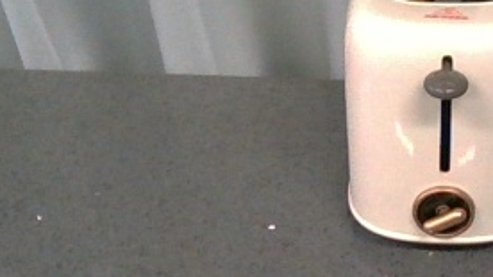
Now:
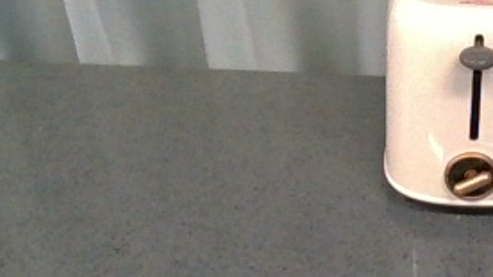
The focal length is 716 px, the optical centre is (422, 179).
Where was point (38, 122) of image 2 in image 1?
out of view
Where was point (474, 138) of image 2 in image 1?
[445, 171]
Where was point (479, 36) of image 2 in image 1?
[447, 58]
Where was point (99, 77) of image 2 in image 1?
[44, 85]
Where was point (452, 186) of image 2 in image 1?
[422, 223]
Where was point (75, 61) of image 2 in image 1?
[19, 67]
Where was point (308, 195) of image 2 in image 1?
[263, 228]
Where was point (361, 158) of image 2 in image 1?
[326, 180]
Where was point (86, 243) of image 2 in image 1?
out of view
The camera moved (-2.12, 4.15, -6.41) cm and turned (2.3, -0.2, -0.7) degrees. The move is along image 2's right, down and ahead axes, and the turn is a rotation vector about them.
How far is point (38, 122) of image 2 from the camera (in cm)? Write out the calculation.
In image 1: out of view, so can't triangulate
Depth by eye ~ 68.5 cm
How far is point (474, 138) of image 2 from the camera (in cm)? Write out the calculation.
In image 1: (445, 171)
Lens distortion: small
Corrected for the turn = (445, 171) rotated by (-2.3, 0.2, 0.7) degrees = (447, 200)
Shift in y = 200 - 138 = 62 px
Pixels from centre = 200 - 179 = 21 px
Depth = (focal length * move down - pixels from centre * move ahead) / shift = (716 * 4.15 - 21 * (-6.41)) / 62 = (2971.4 - (-134.61)) / 62 = 3106.01 / 62 = 50.1 cm
